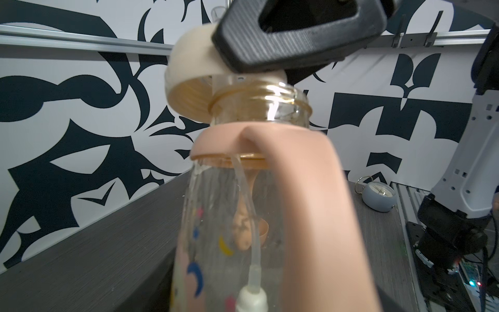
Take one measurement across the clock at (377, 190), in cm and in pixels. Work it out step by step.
Real span: about 8.7 cm
Opposite edges: (367, 205), (383, 182)
Span in pixels = sqrt((383 - 367)^2 + (205 - 182)^2) = 28 px
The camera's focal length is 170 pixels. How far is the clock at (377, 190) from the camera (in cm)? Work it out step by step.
Depth = focal length * real span / span in pixels = 170 * 8.7 / 28 = 52.8 cm
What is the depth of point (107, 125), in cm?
47.6
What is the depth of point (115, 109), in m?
0.483
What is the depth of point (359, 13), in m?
0.070
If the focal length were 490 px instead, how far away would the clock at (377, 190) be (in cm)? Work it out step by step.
Depth = focal length * real span / span in pixels = 490 * 8.7 / 28 = 152.2 cm
